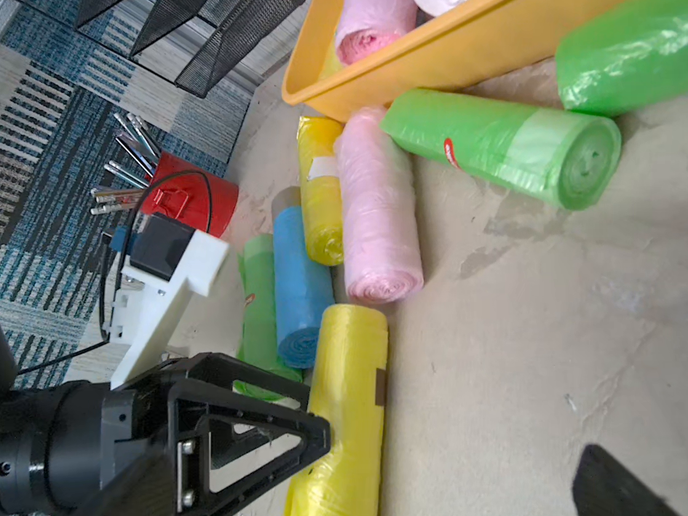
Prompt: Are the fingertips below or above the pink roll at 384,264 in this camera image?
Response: Below

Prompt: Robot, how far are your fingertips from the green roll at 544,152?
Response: Approx. 6 inches

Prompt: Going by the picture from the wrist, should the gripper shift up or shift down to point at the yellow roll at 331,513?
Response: Down

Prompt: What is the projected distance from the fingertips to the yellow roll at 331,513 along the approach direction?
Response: Approx. 3 inches

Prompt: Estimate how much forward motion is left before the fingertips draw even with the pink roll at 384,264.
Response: Approx. 6 inches

